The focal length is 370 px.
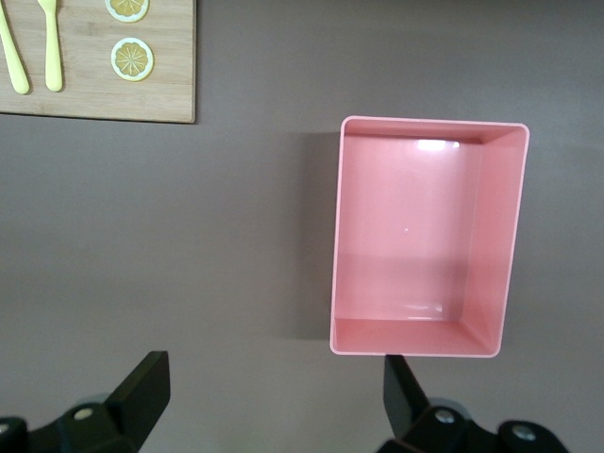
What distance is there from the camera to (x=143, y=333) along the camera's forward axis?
600 millimetres

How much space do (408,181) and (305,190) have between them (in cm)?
15.9

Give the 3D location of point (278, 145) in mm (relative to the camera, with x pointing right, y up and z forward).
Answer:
(-38, 124, 552)

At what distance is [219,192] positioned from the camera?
56.3 cm

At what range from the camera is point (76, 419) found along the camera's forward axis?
10.1 centimetres

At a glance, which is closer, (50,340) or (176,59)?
(176,59)

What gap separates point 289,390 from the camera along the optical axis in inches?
24.43

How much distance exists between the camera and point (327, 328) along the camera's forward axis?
60.2 centimetres

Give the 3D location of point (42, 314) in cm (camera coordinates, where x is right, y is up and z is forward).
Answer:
(-42.8, -14.2, 59.2)

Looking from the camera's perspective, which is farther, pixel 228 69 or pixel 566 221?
pixel 566 221

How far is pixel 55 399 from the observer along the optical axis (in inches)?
24.35

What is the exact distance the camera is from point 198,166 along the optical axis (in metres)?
0.555

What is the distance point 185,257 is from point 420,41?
481mm

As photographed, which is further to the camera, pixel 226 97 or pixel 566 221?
pixel 566 221

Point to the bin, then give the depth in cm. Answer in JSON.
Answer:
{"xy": [499, 245], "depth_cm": 51.1}

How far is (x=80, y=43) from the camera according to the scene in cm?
51.4

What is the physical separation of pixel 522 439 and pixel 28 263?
0.694 metres

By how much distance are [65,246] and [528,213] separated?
0.733 metres
